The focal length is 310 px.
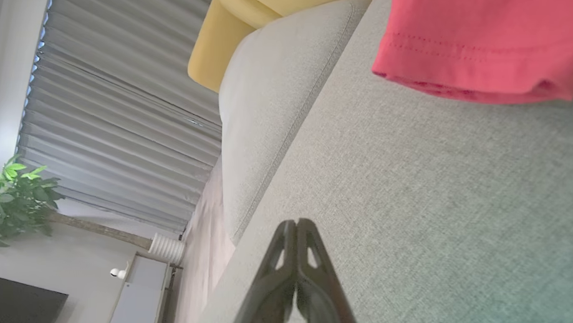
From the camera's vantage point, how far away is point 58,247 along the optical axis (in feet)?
9.64

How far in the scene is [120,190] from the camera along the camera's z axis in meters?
3.76

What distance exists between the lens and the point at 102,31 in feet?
10.49

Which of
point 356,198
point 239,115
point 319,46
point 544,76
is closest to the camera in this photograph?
point 544,76

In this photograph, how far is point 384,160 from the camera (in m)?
0.20

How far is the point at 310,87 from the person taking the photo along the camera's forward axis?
56.2 cm

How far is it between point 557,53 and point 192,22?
143.65 inches

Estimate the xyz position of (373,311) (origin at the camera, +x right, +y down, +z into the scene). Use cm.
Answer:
(4.6, 7.9, 15.3)

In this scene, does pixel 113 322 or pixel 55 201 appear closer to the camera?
pixel 113 322

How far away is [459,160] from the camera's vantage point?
0.15 metres

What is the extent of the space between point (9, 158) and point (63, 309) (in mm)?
1976

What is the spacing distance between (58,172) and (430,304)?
14.283 ft

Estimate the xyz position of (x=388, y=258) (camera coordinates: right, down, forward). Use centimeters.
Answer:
(5.5, 5.2, 15.9)

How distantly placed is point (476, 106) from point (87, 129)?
402.7 centimetres

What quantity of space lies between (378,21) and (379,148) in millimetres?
167

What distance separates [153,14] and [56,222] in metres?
2.35

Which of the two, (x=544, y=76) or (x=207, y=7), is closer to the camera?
(x=544, y=76)

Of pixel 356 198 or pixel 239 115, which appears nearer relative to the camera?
pixel 356 198

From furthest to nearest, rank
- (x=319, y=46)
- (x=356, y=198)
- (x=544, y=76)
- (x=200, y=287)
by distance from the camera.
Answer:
(x=200, y=287) → (x=319, y=46) → (x=356, y=198) → (x=544, y=76)

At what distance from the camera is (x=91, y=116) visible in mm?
3428

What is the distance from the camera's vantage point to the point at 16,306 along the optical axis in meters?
2.15

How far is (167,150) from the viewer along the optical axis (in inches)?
145.61

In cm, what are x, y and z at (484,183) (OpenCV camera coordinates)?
(8.8, 1.0, 13.3)
